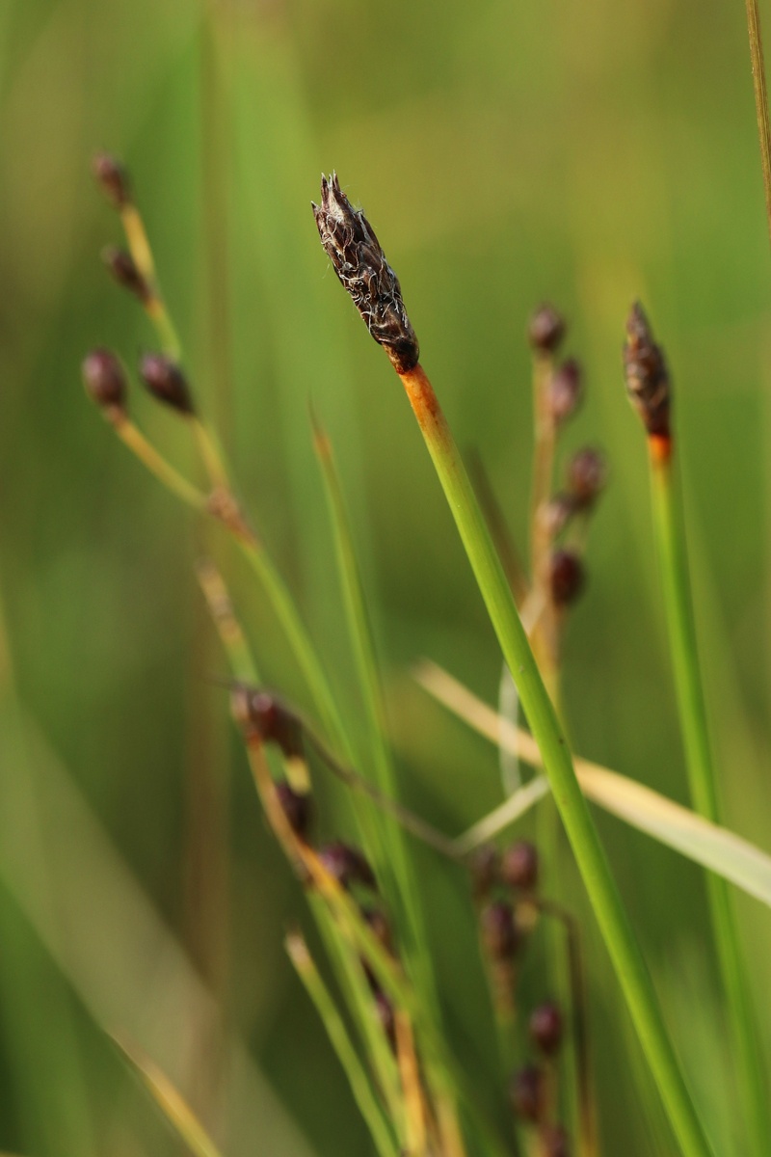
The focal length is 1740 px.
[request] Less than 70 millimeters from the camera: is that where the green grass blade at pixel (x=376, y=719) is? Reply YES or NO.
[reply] NO
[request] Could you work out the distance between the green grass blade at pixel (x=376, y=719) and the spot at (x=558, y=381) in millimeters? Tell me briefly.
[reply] Somewhere around 27 millimeters.
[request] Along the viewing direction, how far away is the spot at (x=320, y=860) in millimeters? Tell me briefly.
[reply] 105 millimeters.
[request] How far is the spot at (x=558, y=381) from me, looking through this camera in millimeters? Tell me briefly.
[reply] About 119 millimeters.
